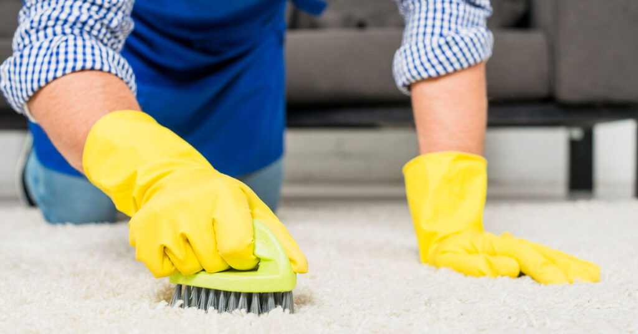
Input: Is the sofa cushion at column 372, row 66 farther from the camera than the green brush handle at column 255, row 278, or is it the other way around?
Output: sofa cushion
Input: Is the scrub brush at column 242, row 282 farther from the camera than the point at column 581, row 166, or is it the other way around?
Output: point at column 581, row 166
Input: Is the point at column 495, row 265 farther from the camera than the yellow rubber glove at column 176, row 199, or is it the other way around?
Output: point at column 495, row 265
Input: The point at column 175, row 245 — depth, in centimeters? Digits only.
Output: 78.2
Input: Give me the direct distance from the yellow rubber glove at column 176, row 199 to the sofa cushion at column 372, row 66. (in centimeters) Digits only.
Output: 123.1
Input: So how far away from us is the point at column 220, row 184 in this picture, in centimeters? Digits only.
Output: 79.8
